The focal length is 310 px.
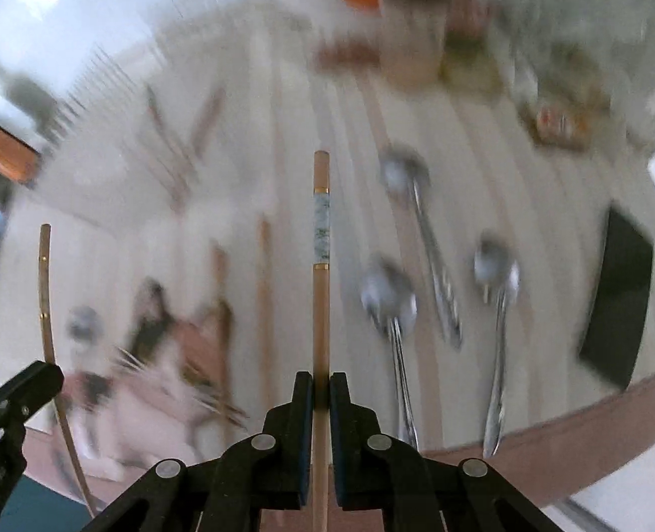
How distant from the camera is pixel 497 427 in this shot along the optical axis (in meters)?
0.157

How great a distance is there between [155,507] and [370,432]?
59 millimetres

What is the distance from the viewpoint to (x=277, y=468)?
0.207 feet

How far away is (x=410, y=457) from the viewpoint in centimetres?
6.2

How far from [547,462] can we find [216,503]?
211mm

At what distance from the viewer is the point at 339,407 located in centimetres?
8.8

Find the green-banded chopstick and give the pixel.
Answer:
(319,242)

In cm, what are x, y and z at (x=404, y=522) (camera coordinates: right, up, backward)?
(1.5, -4.7, -4.3)

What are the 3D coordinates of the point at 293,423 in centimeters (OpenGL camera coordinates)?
(-1.0, -4.5, -8.2)

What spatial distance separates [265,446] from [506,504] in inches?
2.33

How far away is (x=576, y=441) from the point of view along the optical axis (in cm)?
13.9

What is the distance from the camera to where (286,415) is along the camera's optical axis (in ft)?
0.290

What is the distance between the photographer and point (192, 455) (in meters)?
0.173

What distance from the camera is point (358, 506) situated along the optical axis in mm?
56

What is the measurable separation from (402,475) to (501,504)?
0.024m
